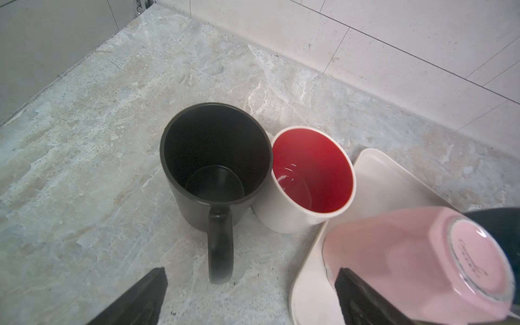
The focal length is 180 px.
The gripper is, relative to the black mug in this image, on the right.
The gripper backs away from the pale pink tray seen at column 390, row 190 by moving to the left.
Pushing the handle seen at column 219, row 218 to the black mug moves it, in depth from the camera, farther
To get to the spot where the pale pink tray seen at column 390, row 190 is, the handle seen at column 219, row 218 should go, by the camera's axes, 23.4 centimeters right, 0.5 centimeters up and 14.8 centimeters forward.
